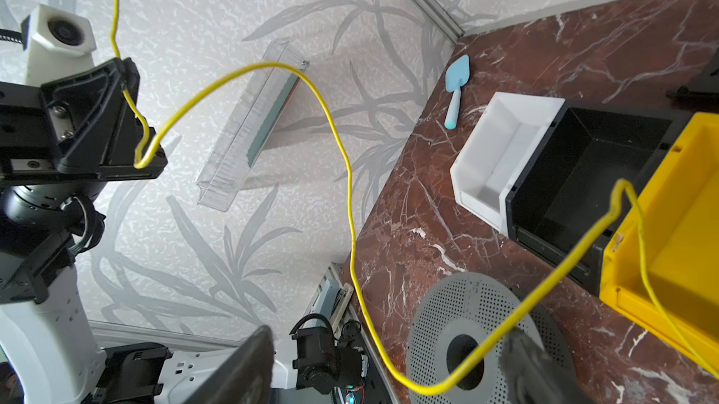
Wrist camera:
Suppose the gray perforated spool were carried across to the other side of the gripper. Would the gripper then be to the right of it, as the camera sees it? yes
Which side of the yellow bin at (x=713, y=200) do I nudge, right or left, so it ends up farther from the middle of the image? left
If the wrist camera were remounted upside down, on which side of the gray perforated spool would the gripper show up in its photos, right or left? right
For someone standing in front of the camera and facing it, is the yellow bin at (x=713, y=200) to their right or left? left
